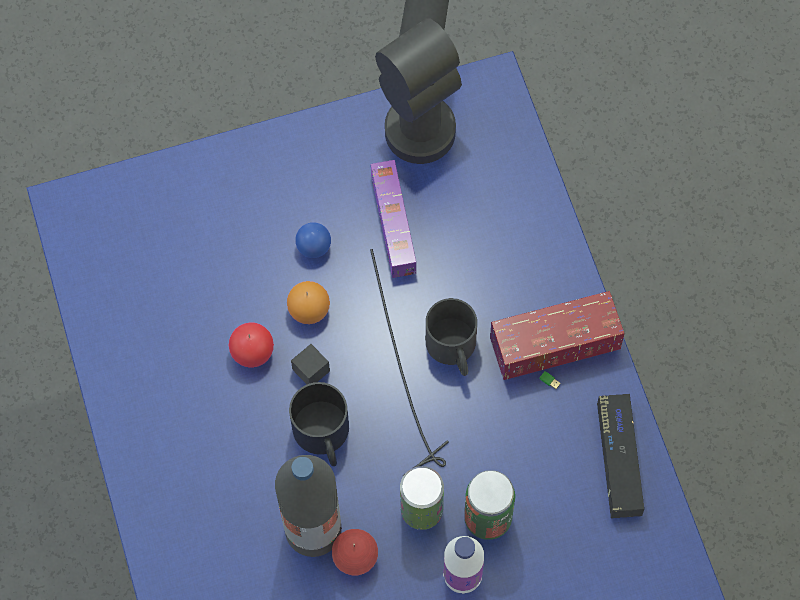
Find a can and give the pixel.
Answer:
(421,497)

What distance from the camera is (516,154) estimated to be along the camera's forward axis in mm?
3316

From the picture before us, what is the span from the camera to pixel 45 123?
13.892 ft

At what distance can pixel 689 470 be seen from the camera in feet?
12.856

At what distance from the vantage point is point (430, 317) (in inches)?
123.83

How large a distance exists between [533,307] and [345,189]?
37.4 cm

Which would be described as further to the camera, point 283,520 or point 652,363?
point 652,363

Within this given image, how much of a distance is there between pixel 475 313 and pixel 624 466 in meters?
0.333

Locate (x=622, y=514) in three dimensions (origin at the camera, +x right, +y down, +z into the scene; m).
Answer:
(0.343, 0.331, 3.053)

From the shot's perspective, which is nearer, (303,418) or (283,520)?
(283,520)

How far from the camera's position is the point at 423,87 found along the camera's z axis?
3095 millimetres

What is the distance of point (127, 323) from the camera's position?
3.204 m

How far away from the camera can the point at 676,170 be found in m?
4.176

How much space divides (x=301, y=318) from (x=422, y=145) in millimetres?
368

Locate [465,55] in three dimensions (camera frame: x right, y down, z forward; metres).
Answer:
(0.142, -0.530, 4.289)

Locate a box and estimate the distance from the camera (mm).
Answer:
(620, 456), 3069 mm

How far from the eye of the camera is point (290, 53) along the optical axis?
14.091ft

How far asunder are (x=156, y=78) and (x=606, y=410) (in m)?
1.590

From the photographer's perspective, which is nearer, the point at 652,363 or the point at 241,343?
the point at 241,343
